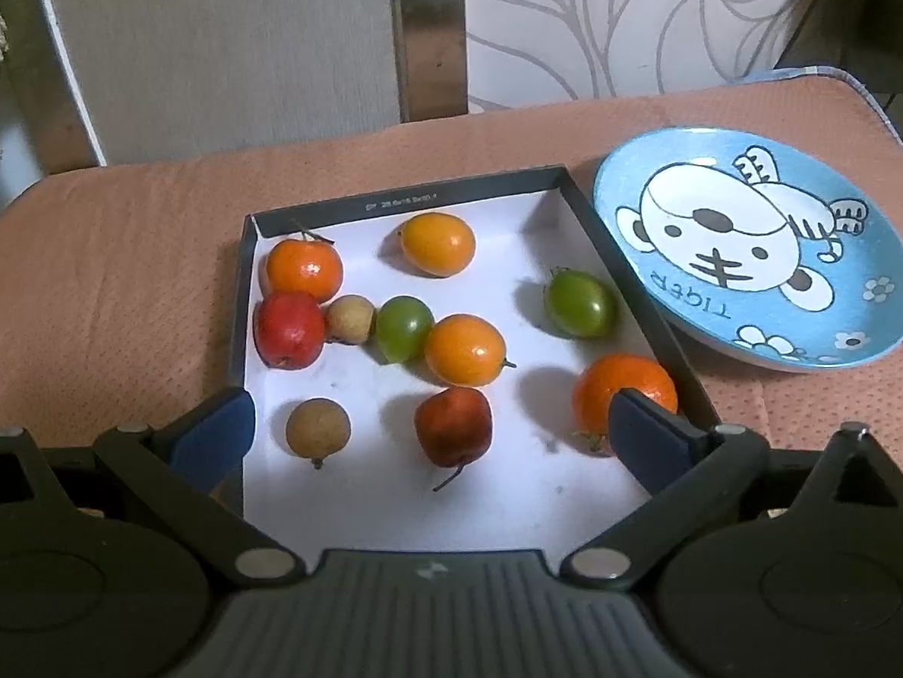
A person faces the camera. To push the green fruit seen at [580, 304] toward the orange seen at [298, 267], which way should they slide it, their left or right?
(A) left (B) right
(B) right
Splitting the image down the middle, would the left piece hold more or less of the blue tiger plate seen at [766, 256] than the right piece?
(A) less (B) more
(A) less
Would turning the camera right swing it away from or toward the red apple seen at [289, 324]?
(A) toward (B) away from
(B) away from
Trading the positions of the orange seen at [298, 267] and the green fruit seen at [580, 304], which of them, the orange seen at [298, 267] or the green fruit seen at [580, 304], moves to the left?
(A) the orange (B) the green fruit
(B) the green fruit
